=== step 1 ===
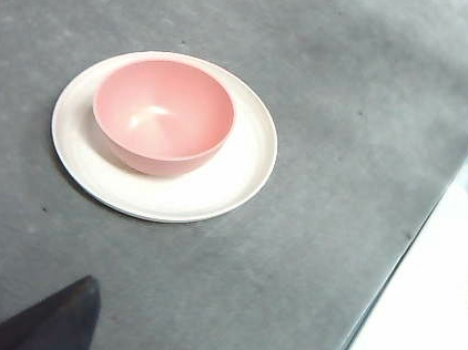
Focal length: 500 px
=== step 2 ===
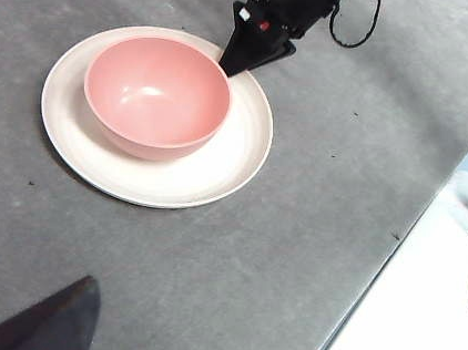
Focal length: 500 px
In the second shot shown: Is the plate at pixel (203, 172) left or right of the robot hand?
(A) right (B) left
B

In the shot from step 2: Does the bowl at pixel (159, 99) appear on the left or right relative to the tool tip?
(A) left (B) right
A

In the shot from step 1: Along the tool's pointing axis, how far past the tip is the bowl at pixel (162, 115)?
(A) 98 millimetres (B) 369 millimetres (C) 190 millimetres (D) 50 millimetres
B

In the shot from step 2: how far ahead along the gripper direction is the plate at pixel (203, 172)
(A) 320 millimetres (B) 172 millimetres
A

